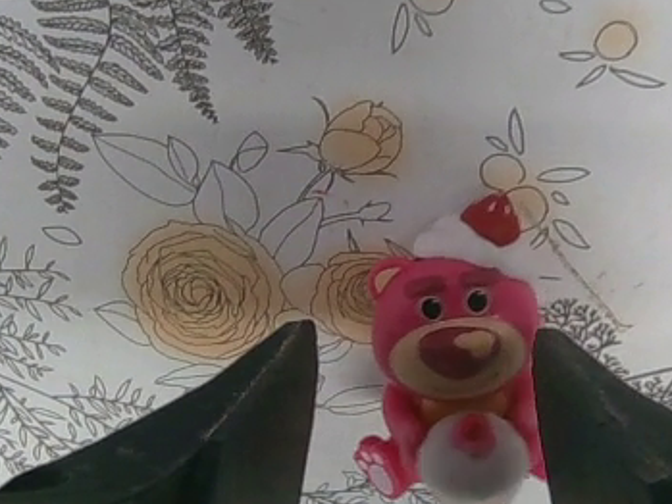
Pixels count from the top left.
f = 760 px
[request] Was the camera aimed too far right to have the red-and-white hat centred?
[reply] No
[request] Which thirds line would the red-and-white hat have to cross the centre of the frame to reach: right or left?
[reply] Left
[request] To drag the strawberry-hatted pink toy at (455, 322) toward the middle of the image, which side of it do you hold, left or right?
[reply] Left
